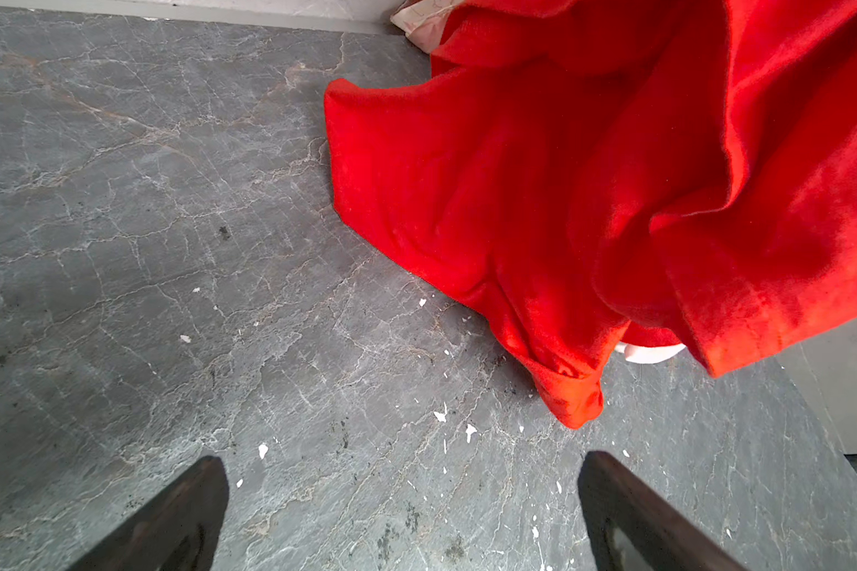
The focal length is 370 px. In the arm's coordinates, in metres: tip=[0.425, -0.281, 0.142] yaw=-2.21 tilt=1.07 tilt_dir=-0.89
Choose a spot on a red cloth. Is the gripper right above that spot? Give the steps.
Red cloth: at (658, 155)
Going straight down, the gripper lands at: (301, 500)
Error right in the image ~ 0.090 m
Error up in the image ~ 0.107 m
Image right, in the arm's axes = (cos(yaw), sin(yaw)) = (cos(-2.21), sin(-2.21)) = (-0.597, -0.803)
Image up, in the arm's axes = (-sin(yaw), cos(yaw)) = (0.803, -0.597)
Move = error right * image right + error up * image up = 0.090 * (-0.597, -0.803) + 0.107 * (0.803, -0.597) = (0.032, -0.136) m
Target = tip + move = (0.425, -0.281) + (0.032, -0.136) = (0.457, -0.417) m
Length of the move = sqrt(0.032**2 + (-0.136)**2) = 0.140 m
Lined up (within 0.02 m)? 0.140 >= 0.02, so no
